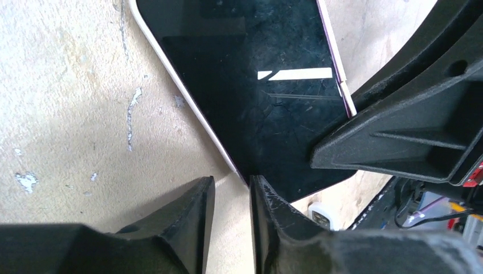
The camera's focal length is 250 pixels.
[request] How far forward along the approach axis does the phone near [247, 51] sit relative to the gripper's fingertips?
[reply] Approx. 2.4 centimetres.
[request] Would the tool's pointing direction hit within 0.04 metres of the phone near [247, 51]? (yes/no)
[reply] No.
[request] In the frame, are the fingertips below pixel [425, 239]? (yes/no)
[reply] No.
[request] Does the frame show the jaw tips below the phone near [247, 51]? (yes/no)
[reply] Yes.
